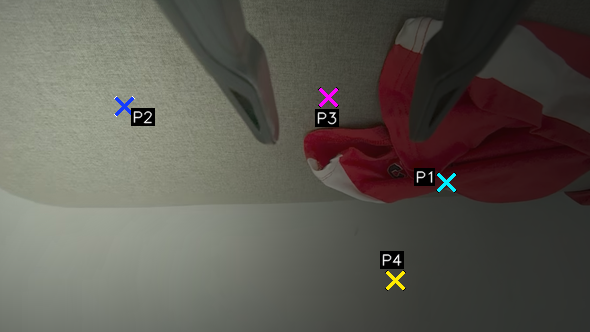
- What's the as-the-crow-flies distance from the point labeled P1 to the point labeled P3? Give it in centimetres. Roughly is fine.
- About 13 cm
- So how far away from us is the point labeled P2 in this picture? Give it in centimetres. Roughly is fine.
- About 27 cm
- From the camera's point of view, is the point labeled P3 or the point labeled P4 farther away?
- The point labeled P4
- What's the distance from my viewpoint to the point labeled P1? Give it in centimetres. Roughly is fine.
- About 27 cm
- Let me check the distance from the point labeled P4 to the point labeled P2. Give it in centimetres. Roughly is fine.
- About 50 cm
